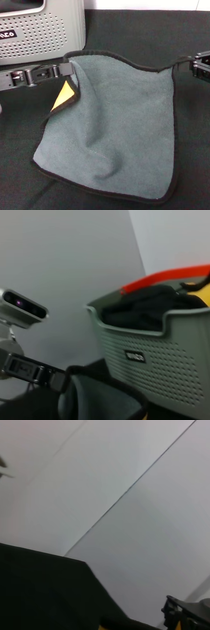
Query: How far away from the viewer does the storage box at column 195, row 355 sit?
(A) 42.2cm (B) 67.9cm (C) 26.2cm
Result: (A) 42.2cm
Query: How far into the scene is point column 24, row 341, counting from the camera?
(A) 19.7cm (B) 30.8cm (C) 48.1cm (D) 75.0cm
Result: (D) 75.0cm
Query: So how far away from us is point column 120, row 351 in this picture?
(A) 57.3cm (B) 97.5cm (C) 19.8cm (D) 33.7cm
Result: (A) 57.3cm
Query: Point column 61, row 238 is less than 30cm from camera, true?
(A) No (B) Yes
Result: (A) No
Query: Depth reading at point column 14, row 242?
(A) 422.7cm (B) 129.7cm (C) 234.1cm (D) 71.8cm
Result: (D) 71.8cm
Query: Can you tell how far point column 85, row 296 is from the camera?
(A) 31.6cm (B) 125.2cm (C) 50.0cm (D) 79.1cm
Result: (D) 79.1cm
